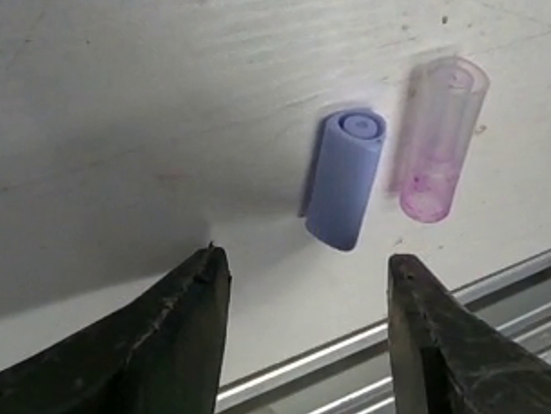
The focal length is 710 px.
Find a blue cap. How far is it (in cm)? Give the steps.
Position in the image: (350, 144)
Endpoints: (314, 170), (373, 184)
Size in pixels = sqrt((373 - 314)**2 + (184 - 170)**2) = 61 px
Real size ~ 1.2 cm
Depth = focal length * real size / size in pixels = 710 * 1.2 / 61 = 14.0 cm
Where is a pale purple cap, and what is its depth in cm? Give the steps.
Position in the image: (450, 86)
Endpoints: (409, 130), (467, 148)
Size in pixels = sqrt((467 - 409)**2 + (148 - 130)**2) = 61 px
Real size ~ 1.3 cm
Depth = focal length * real size / size in pixels = 710 * 1.3 / 61 = 15.1 cm
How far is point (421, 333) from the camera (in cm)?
9.8
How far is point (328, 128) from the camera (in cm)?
14.0
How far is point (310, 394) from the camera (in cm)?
24.8
